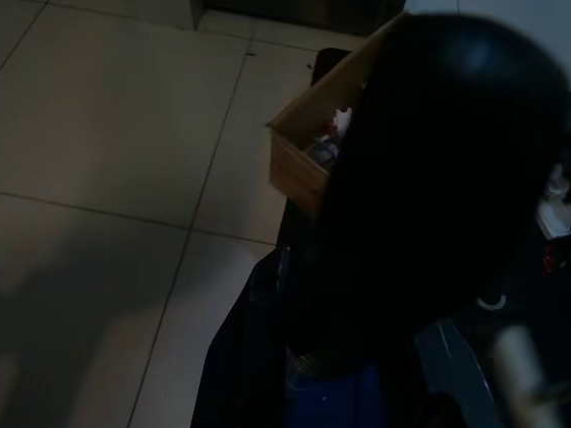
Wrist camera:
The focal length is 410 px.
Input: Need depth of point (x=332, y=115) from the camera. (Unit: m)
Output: 0.848 metres
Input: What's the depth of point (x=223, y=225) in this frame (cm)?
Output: 81.7 centimetres
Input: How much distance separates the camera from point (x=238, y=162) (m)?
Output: 0.867 metres
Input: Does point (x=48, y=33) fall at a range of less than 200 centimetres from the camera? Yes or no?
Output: yes
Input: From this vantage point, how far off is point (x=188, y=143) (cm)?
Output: 87.8 centimetres
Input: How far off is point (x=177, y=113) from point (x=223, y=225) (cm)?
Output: 28.4 centimetres
